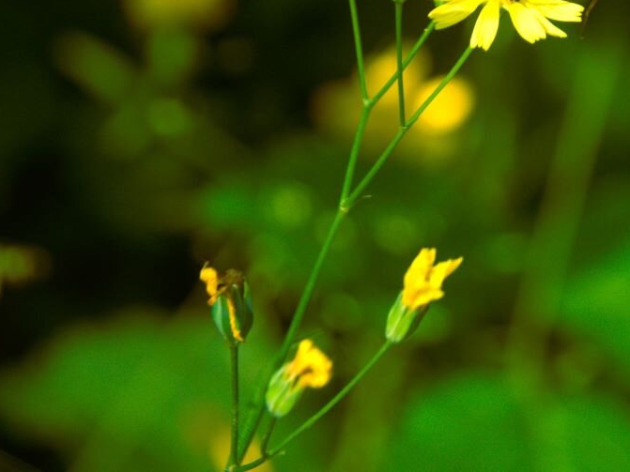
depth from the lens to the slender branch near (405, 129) ~15.9 cm
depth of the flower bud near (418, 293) ~16.2 cm
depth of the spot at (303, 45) ~27.6 cm
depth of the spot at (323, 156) ~24.9 cm
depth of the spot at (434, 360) ~25.8 cm
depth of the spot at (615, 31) ~27.0 cm
